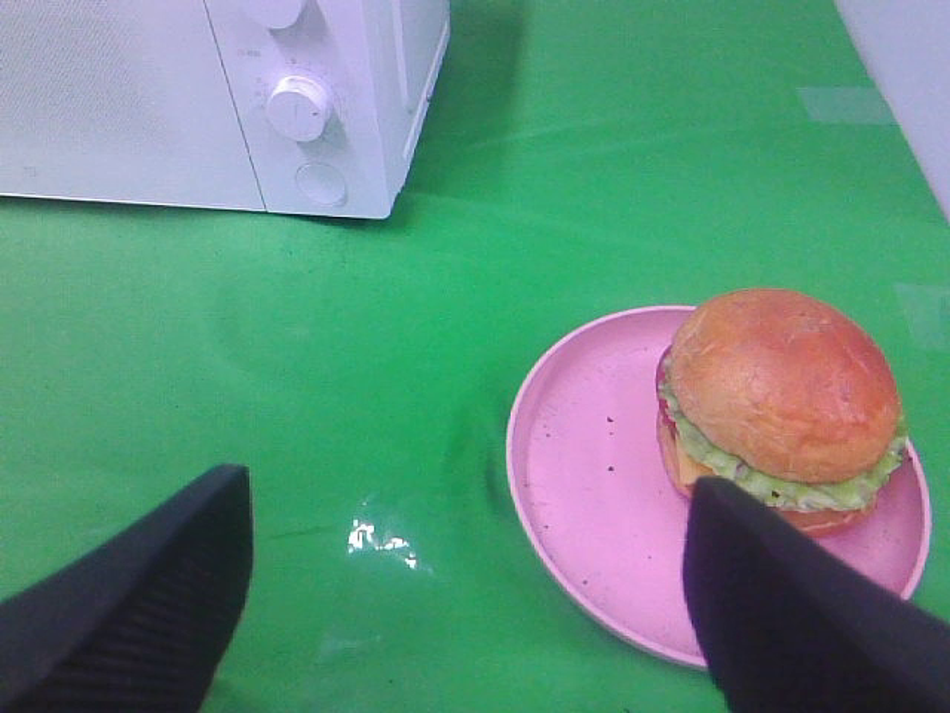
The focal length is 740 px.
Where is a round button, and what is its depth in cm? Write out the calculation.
Location: (321, 181)
Opposite edges: (297, 184), (345, 184)
Apparent size = 345 − 297 = 48 px
Actual size ≈ 3.3 cm
Distance from the camera = focal length × actual size ÷ apparent size = 740 × 3.3 ÷ 48 = 50.9 cm
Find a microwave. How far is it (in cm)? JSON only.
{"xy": [235, 104], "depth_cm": 47.2}
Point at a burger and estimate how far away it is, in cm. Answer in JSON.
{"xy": [777, 392], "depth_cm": 33.7}
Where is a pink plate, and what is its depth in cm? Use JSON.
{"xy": [601, 513], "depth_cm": 41.0}
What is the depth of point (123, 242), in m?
0.552
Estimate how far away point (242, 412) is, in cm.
45.5
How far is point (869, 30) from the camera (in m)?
0.697
